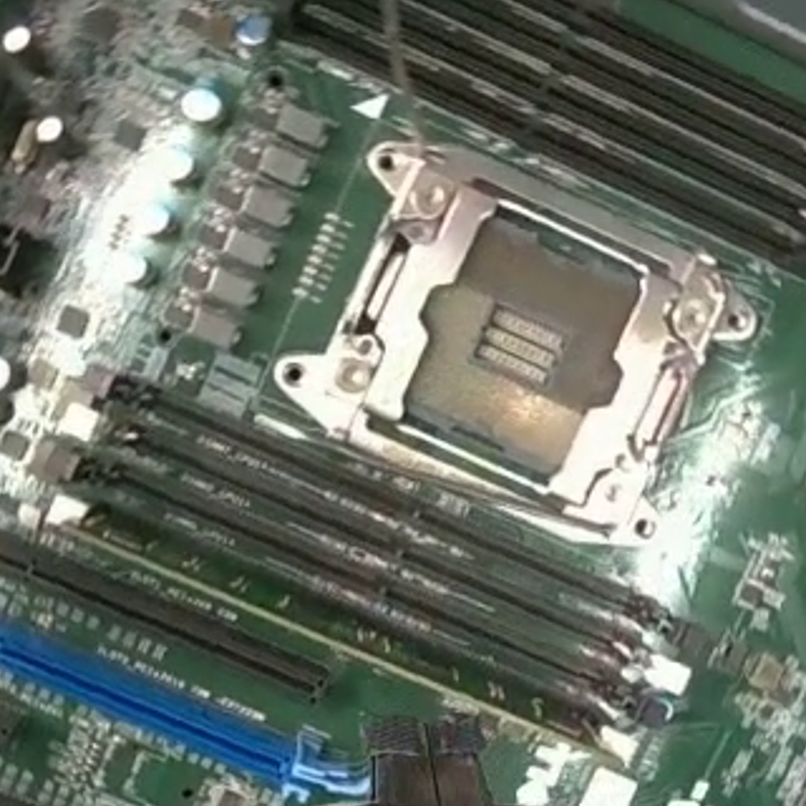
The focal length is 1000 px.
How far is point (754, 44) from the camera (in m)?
0.240
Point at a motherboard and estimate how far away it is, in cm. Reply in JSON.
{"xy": [386, 326], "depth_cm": 23.7}
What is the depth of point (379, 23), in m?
0.234
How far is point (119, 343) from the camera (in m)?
0.241
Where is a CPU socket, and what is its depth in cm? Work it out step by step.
Pixel: (515, 353)
Edge pixels: (362, 276), (680, 417)
Size in pixels = √((680 - 362)² + (417 - 276)²) = 348 px
Real size ≈ 8.4 cm
Depth = focal length × real size / size in pixels = 1000 × 8.4 / 348 = 24.1 cm
